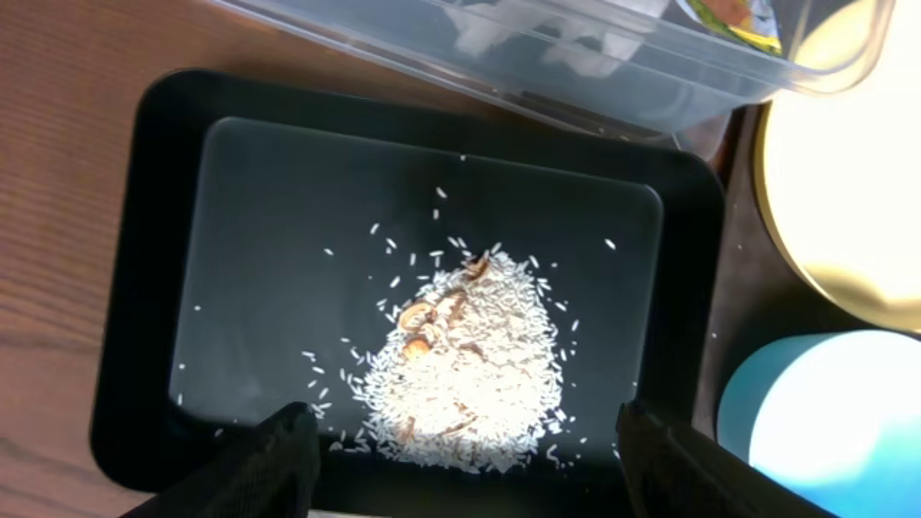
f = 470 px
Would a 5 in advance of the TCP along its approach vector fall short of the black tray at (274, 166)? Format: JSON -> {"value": true}
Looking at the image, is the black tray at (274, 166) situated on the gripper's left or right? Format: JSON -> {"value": "left"}
